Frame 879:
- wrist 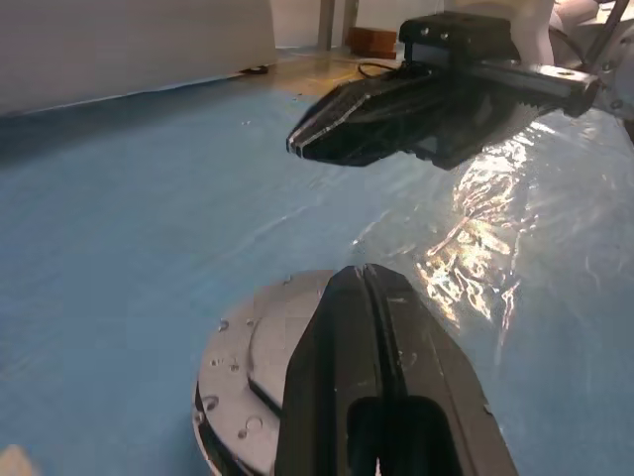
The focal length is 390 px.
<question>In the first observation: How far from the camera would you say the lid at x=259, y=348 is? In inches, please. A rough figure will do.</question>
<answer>Estimated at 6 in.</answer>
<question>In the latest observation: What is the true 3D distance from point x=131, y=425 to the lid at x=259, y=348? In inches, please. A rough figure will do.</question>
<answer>My estimate is 3 in.</answer>
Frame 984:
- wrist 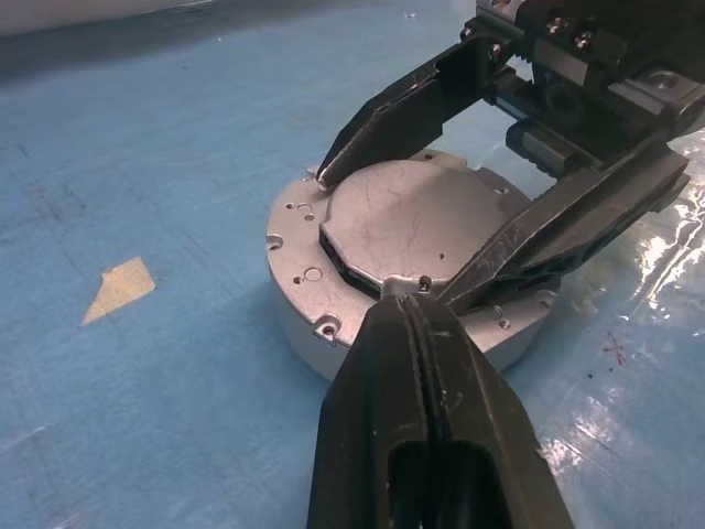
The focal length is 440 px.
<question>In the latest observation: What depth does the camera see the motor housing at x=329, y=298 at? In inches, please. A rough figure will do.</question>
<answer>Looks like 5 in.</answer>
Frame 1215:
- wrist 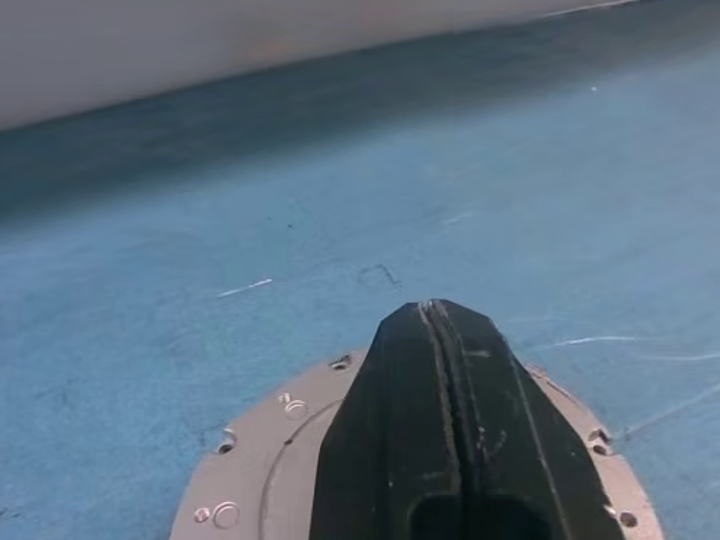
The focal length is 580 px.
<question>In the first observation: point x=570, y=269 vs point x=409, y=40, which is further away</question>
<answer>Point x=570, y=269 is farther.</answer>
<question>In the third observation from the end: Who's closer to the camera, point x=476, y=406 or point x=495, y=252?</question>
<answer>Point x=476, y=406 is nearer the lens.</answer>
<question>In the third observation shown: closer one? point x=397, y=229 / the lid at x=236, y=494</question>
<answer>The nearer one is the lid at x=236, y=494.</answer>
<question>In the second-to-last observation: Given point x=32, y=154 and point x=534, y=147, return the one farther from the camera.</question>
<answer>Point x=32, y=154, it's more distant.</answer>
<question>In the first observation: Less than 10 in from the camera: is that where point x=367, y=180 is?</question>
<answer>no</answer>
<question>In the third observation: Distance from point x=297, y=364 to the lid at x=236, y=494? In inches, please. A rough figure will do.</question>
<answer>approx 4 in</answer>
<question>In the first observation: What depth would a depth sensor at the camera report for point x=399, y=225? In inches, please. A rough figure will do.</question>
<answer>13 in or so.</answer>
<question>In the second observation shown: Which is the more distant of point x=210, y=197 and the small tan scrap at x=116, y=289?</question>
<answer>My answer is point x=210, y=197.</answer>
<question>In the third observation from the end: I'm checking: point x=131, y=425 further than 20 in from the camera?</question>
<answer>no</answer>
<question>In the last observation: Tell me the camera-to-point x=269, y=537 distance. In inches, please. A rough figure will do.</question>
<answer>Point x=269, y=537 sits about 4 in away.</answer>
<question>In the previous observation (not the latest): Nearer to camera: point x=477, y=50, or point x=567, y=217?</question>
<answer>Pretty sure it's point x=567, y=217.</answer>
